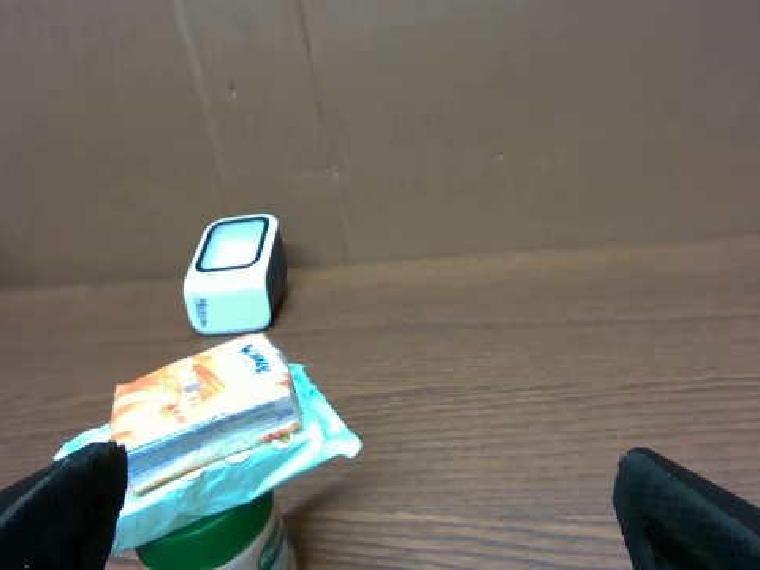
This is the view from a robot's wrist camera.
the green-lidded jar axial distance ahead of gripper: 8.2 cm
Own-frame vertical fingertip shift toward the green-lidded jar: down
forward reach from the gripper tips to the white barcode scanner: 38.9 cm
end effector lateral offset to the green-lidded jar: 6.0 cm to the left
the white barcode scanner sideways correction: 13.9 cm to the left
